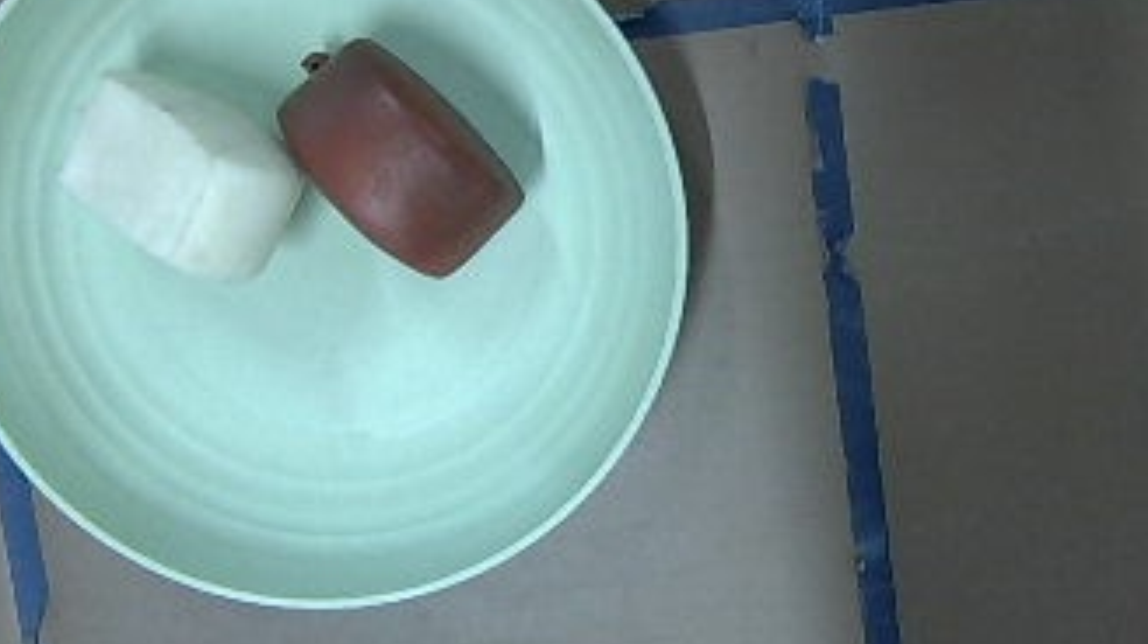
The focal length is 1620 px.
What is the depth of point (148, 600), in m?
0.470
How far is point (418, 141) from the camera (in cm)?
41.1
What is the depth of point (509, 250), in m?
0.452
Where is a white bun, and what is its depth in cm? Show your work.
Pixel: (176, 169)
Opposite edges: (77, 124), (283, 227)
Apparent span = sqrt((283 - 77)^2 + (227 - 124)^2) = 230 px
Actual span ≈ 6.2 cm
Depth = focal length * actual span / apparent span = 1620 * 6.2 / 230 = 43.7 cm
